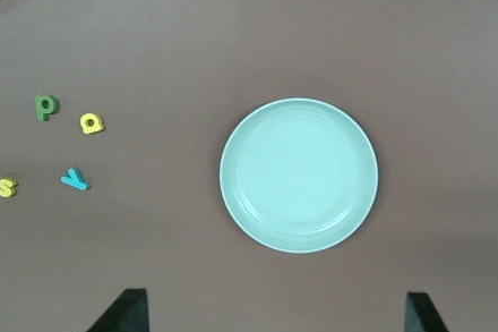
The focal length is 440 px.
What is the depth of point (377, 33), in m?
0.543
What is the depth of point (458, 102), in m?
0.553
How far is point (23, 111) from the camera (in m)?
0.572
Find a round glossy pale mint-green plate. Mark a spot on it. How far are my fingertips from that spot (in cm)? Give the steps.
Where the fingertips would meet: at (280, 301), depth ~ 16.4 cm
Round glossy pale mint-green plate: at (298, 160), depth ~ 56.6 cm
Forward = object depth - fingertip depth = 56.6 - 16.4 = 40.2 cm
Right of the fingertips ~ -0.4 cm
Down from the fingertips ~ -3.7 cm
Total distance = sqrt(forward**2 + right**2 + down**2) = sqrt(40.2**2 + (-0.4)**2 + (-3.7)**2) = 40.4 cm
